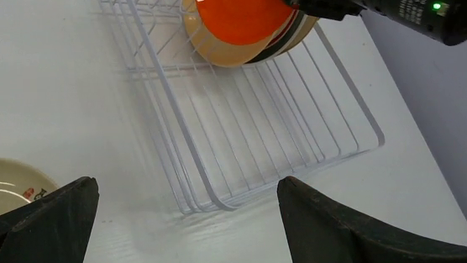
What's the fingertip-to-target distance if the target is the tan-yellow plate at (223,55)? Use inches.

12.5 inches

